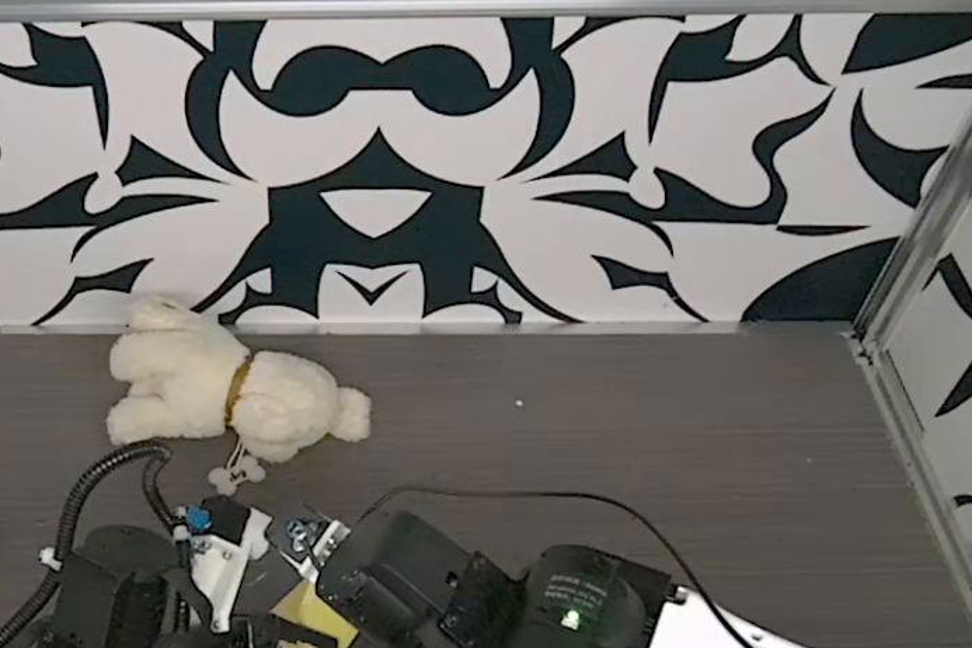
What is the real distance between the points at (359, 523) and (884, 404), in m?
0.91
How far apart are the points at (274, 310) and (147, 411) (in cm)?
25.0
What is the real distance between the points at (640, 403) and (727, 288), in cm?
18.4
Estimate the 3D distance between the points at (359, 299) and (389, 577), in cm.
75.6
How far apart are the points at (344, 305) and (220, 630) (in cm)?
60.5
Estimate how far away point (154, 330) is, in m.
1.07
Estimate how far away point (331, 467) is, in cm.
111.1
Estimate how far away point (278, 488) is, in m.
1.08
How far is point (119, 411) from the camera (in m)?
1.08
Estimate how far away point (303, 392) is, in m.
1.04
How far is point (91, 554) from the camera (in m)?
0.62
